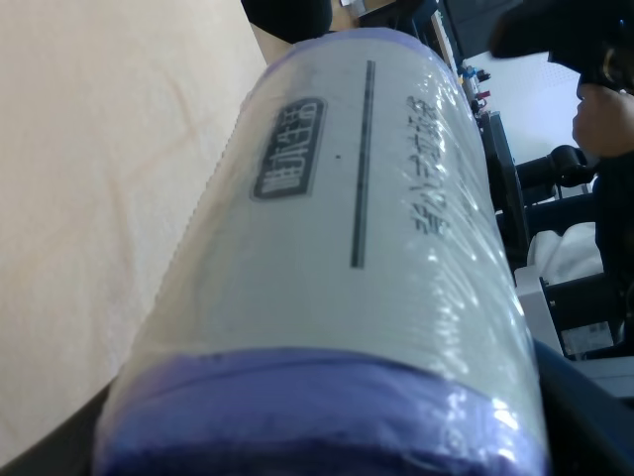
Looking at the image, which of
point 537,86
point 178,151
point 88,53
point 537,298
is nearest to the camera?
point 88,53

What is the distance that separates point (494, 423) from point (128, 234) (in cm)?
34.3

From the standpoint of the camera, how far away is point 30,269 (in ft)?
1.002

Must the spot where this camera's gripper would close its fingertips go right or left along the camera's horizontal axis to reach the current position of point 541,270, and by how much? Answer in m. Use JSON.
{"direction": "right", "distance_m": 0.325}

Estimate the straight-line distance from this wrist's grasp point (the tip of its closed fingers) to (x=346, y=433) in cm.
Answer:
5.3

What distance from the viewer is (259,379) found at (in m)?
0.069

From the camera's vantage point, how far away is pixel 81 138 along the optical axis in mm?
367

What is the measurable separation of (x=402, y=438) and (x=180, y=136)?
1.442 feet

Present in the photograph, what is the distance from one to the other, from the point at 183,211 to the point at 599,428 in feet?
1.325

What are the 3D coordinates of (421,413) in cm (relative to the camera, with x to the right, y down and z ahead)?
(1.2, 2.0, 6.9)

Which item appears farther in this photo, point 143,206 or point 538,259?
point 538,259

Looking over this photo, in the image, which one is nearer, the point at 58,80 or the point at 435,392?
the point at 435,392

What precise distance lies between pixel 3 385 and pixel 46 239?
3.14 inches

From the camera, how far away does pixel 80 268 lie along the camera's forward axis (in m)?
0.337

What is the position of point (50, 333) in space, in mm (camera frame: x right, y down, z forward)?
(-135, 47, 306)

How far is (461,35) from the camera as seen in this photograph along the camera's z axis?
3.326 m

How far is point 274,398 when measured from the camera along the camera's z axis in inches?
2.69

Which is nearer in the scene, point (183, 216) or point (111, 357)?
point (111, 357)

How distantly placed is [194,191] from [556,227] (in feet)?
2.351

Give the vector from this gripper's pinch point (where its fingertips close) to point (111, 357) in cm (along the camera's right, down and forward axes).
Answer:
(-12.0, 3.8, 22.1)

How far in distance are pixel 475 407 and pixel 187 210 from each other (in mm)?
405

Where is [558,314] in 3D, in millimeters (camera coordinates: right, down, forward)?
(327, 103, 835)

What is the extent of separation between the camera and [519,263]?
95.3 centimetres

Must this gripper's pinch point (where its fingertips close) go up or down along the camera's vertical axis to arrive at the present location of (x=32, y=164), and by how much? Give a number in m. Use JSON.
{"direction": "up", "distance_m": 0.068}

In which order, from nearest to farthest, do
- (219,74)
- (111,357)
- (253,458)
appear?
(253,458)
(111,357)
(219,74)

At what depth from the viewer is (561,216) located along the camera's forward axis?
0.998m

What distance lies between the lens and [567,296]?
0.830m
